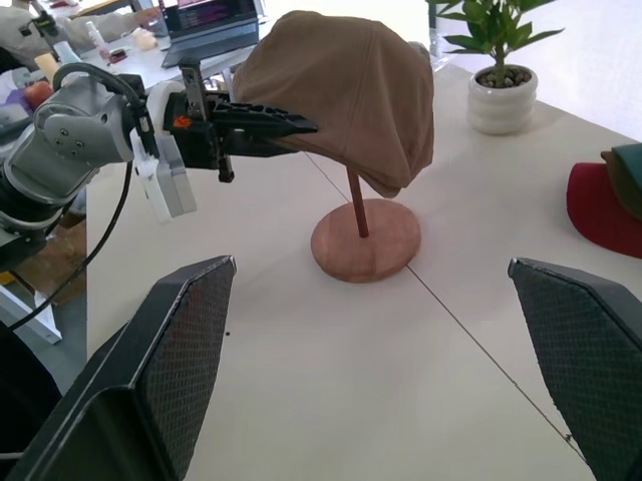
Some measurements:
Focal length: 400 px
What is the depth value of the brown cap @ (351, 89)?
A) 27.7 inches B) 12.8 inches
B
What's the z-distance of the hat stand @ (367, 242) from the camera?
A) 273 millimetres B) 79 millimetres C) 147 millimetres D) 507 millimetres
D
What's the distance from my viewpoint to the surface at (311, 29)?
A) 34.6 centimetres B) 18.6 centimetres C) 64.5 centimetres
A
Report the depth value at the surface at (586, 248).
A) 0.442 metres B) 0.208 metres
A
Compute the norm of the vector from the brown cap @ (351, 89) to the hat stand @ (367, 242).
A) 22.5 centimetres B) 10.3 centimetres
A
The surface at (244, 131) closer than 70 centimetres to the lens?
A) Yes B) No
A
